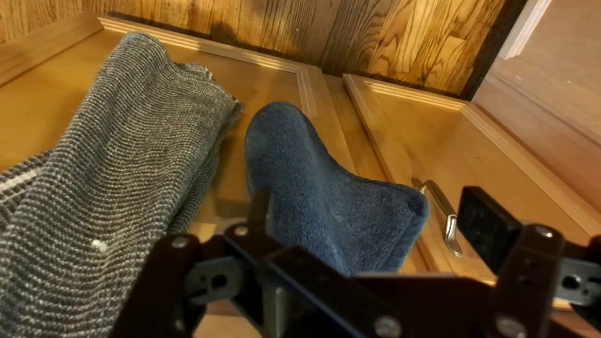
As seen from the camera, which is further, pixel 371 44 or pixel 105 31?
pixel 371 44

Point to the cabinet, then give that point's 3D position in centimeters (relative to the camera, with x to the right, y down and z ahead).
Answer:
[413, 116], at (22.1, -10.7, 68.6)

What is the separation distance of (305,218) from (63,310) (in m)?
0.145

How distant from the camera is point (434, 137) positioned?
0.618 metres

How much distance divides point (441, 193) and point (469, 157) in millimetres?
236

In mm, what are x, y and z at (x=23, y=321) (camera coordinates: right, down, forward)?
(-125, 68, 155)

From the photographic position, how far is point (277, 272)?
0.088m

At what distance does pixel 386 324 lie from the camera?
0.227 feet

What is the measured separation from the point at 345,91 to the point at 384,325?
707 mm

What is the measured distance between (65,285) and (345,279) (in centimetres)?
16.0

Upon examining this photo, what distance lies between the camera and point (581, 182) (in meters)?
0.544

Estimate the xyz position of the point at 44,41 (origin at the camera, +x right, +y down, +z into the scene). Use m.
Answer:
(-0.403, -0.202, 0.540)

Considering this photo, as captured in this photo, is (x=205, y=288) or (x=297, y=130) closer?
(x=205, y=288)

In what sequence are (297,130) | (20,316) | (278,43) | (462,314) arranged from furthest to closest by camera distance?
(278,43) > (297,130) > (20,316) > (462,314)

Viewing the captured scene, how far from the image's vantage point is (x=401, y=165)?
18.46 inches

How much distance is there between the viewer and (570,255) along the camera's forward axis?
4.41 inches

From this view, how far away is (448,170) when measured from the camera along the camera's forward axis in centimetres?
51.7

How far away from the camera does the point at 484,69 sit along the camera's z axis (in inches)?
36.68
